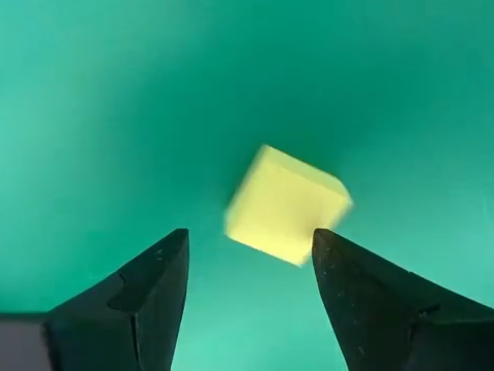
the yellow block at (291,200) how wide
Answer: About 0.031 m
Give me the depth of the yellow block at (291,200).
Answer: About 0.107 m
